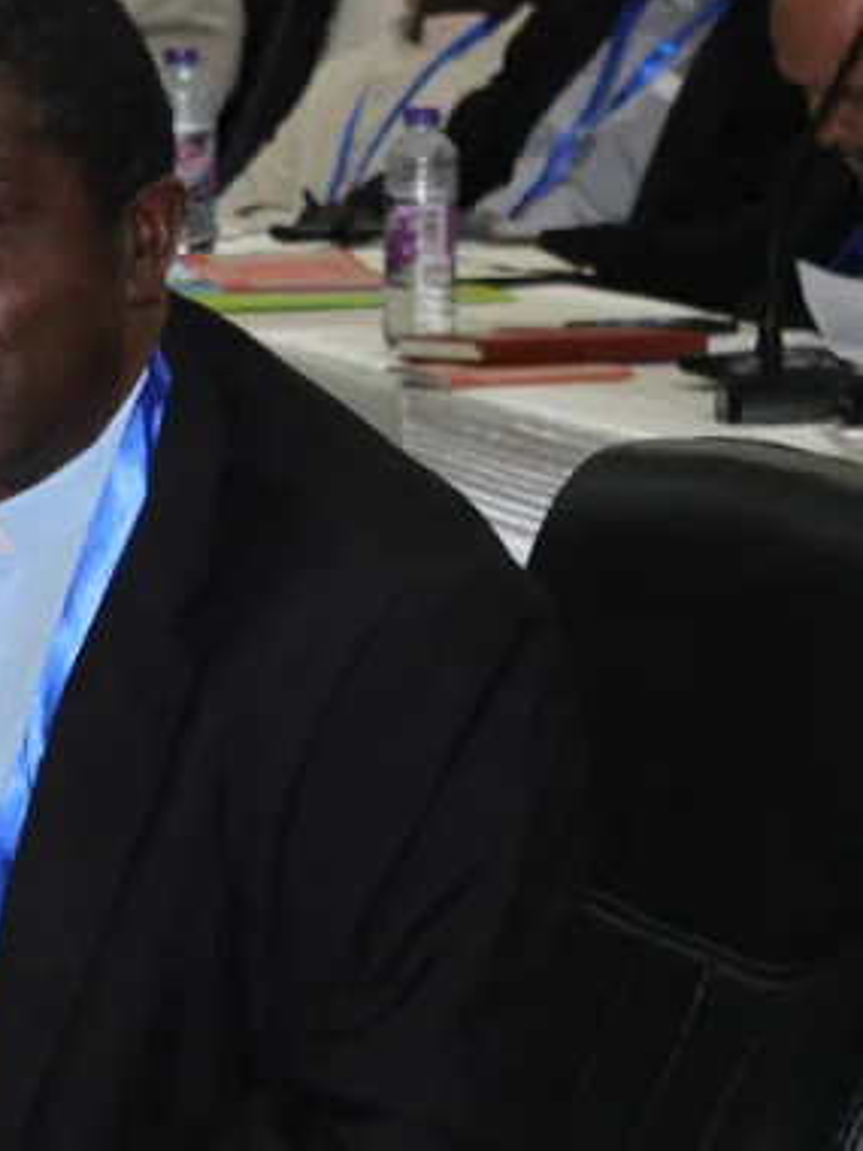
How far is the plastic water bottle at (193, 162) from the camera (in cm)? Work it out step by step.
Opposite edges: (182, 46), (204, 252)
Real size ≈ 28.4 cm
Size in the image = √((204 − 182)² + (252 − 46)²) = 207 px
Focal length ≈ 5990 px
Distance from the camera = focal length × real size / size in the image = 5990 × 28.4 / 207 = 821.8 cm
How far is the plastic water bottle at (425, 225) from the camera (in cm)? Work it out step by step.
Opposite edges: (423, 107), (418, 337)
Real size ≈ 25.1 cm
Size in the image = √((423 − 418)² + (337 − 107)²) = 230 px
Distance from the camera = focal length × real size / size in the image = 5990 × 25.1 / 230 = 653.7 cm
